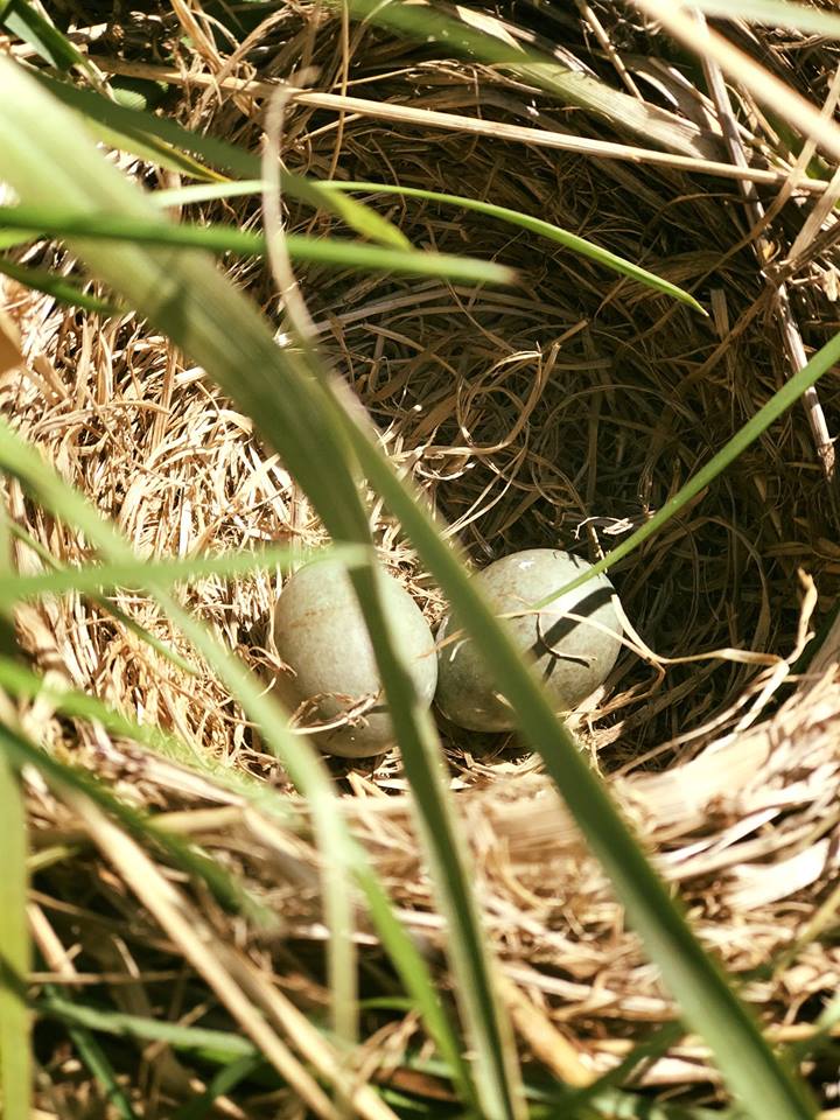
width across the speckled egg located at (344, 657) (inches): 0.9
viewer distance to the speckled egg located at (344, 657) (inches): 9.5
